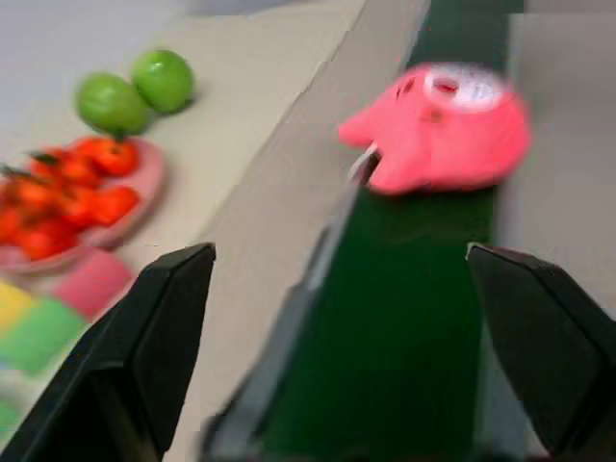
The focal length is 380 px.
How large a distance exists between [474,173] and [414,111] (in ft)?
0.160

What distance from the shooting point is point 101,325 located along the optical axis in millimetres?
64

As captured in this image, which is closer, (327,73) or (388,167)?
(388,167)

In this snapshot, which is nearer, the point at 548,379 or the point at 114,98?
the point at 548,379

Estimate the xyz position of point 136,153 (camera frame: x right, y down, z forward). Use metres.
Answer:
(-0.183, -0.084, 0.401)

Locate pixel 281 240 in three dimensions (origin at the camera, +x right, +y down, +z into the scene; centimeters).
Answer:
(-2.1, 0.7, 31.0)

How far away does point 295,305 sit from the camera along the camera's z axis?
18.9 centimetres

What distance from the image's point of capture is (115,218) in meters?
0.335

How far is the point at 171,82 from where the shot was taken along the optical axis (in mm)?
457

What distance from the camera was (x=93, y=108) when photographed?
0.423m

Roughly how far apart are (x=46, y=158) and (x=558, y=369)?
0.433 meters

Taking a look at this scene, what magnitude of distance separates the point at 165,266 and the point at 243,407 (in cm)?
10.6

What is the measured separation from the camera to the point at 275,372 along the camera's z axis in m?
0.166

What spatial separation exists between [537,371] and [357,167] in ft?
0.633

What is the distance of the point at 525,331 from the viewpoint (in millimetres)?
78

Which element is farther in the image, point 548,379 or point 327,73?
point 327,73

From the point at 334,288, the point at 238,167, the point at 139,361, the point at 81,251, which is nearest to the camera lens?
the point at 139,361

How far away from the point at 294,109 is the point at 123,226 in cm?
23.5

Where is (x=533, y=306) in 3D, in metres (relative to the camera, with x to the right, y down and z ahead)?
(0.045, 0.015, 0.076)

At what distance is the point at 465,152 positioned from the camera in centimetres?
20.5

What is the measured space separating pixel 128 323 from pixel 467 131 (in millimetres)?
196

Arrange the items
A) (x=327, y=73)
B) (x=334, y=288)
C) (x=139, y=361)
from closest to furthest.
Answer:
(x=139, y=361)
(x=334, y=288)
(x=327, y=73)

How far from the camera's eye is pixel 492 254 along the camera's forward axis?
9.2 centimetres
